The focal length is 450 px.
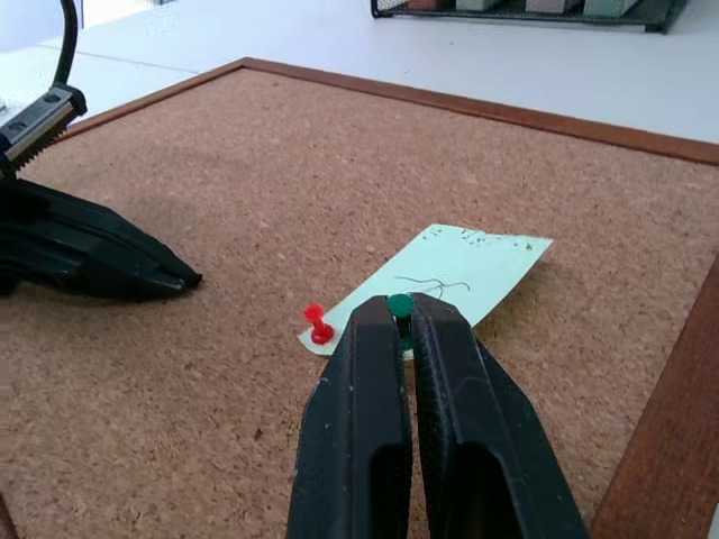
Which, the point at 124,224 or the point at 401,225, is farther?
the point at 401,225

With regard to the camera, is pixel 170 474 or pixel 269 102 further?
pixel 269 102

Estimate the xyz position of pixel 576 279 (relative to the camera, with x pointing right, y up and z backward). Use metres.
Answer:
(0.075, -0.003, -0.148)

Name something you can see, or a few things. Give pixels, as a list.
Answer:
- green pushpin (400, 307)

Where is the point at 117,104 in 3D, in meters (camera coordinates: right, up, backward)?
(-0.203, 0.142, -0.376)

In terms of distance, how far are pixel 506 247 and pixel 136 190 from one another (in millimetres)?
190

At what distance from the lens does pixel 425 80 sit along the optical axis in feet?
1.094

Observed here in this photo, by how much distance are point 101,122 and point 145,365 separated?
9.83 inches

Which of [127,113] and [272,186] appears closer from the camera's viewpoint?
[272,186]

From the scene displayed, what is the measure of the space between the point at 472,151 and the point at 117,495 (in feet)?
0.658

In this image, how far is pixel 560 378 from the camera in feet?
0.397

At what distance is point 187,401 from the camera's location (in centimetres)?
13.0

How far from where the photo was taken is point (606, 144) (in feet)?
0.695

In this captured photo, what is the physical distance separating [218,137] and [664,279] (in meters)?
0.242

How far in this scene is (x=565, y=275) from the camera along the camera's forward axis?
0.150 m

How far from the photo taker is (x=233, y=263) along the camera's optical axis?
0.177m

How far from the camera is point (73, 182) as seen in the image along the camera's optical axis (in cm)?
25.1

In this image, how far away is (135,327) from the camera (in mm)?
156
